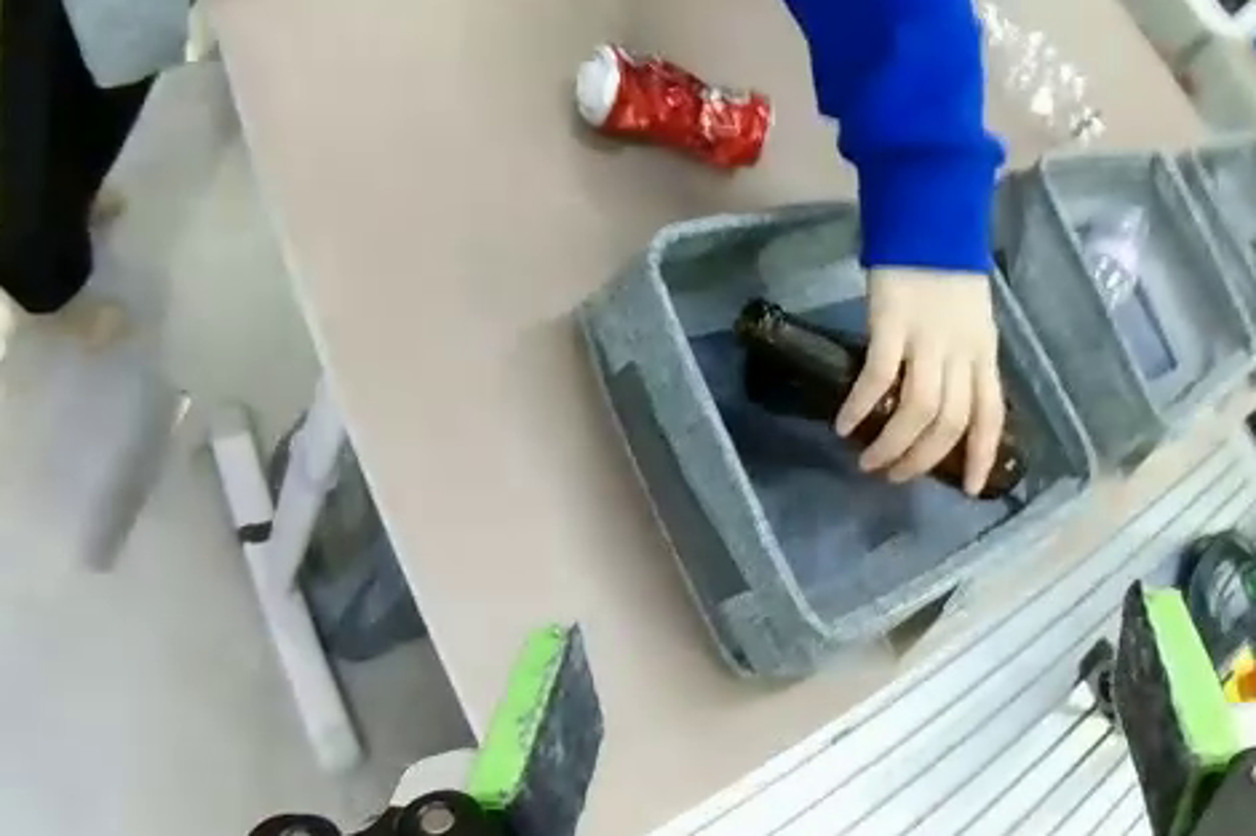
**From the image, estimate how long the red can really is. Roughly is fine. Don't use digits.**
five inches

**Would a ruler show the red can as wider than 3.7 inches? Write 1 for yes and 0 for no.**
0

**I want to know how far the red can is from the camera. Roughly is fine. Don't use digits.**
twenty-four inches

